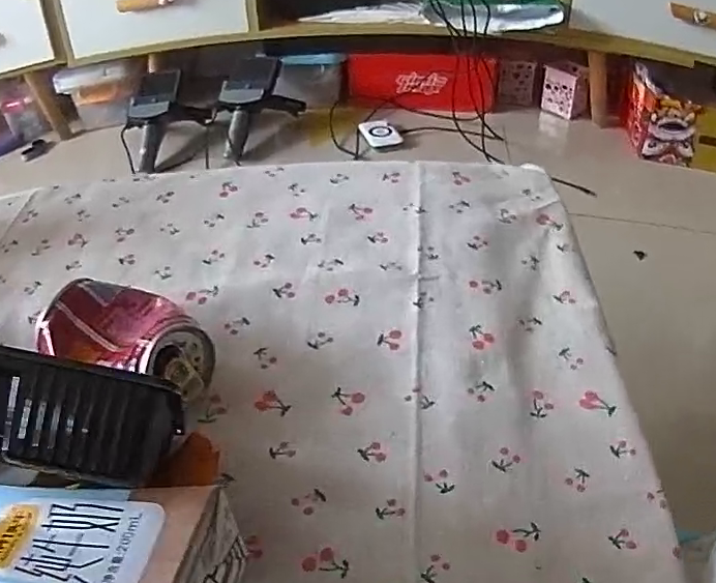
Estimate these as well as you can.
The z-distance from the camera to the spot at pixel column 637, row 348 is 74.4 centimetres.
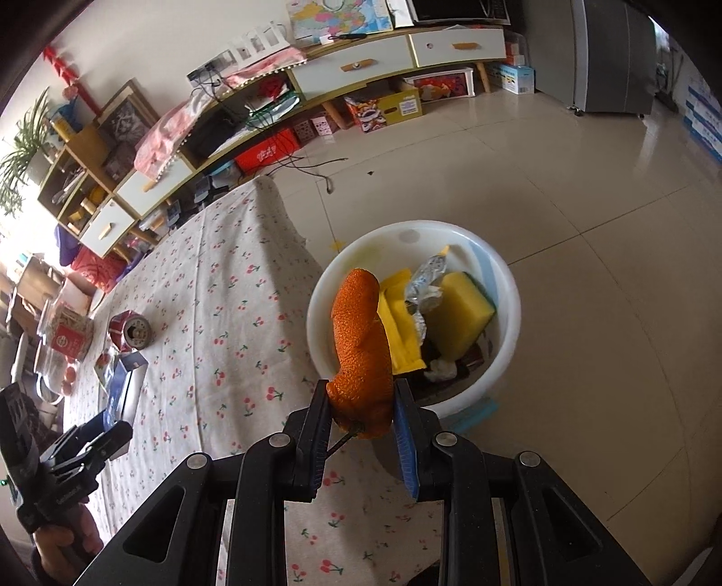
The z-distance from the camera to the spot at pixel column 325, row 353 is 24.3 centimetres.
